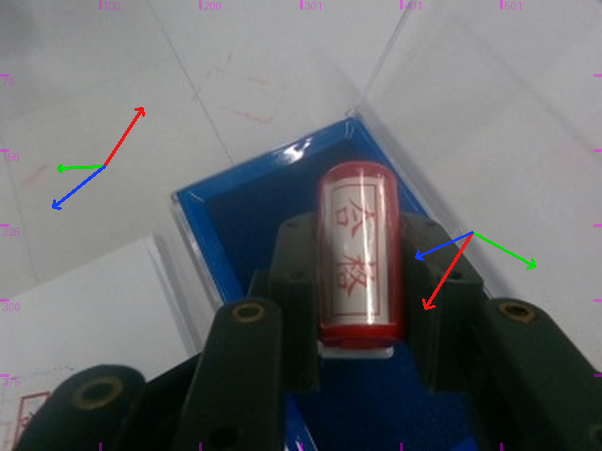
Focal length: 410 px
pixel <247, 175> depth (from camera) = 166 millimetres.
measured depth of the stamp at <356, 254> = 93 millimetres.
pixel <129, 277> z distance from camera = 161 millimetres.
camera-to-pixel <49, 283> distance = 161 millimetres.
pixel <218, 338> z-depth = 66 millimetres.
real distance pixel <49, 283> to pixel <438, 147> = 173 millimetres.
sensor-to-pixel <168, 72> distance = 213 millimetres.
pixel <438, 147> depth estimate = 185 millimetres.
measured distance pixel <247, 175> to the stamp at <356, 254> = 85 millimetres.
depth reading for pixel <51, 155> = 194 millimetres.
